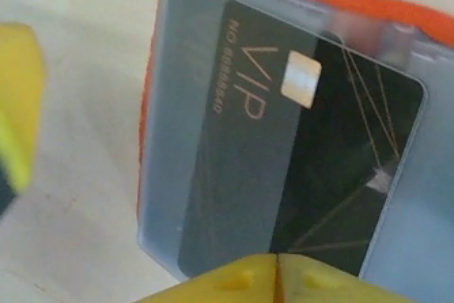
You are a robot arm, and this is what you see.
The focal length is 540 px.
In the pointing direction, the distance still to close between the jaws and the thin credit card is 4 cm.
